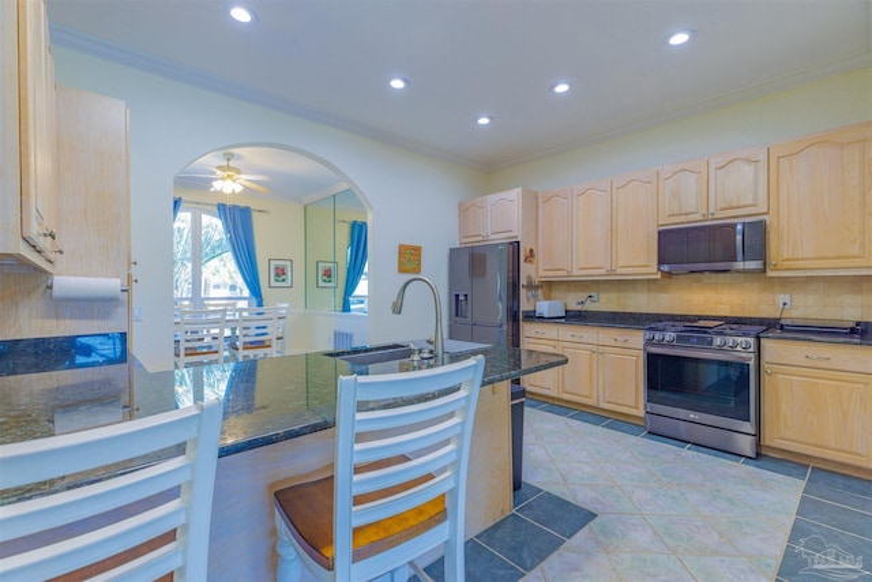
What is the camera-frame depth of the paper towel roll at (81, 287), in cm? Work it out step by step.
Opposite edges: (50, 287), (122, 289)
Actual size across the view: about 34.2 cm
Size in pixels = sqrt((122 - 50)^2 + (289 - 287)^2) = 72 px
Focal length: about 390 px
Depth = focal length * actual size / size in pixels = 390 * 34.2 / 72 = 185.3 cm
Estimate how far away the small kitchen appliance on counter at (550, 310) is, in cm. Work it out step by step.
Opposite edges: (535, 309), (565, 309)
Actual size across the view: about 33.0 cm
Size in pixels = 565 - 535 = 30 px
Depth = focal length * actual size / size in pixels = 390 * 33.0 / 30 = 429.0 cm
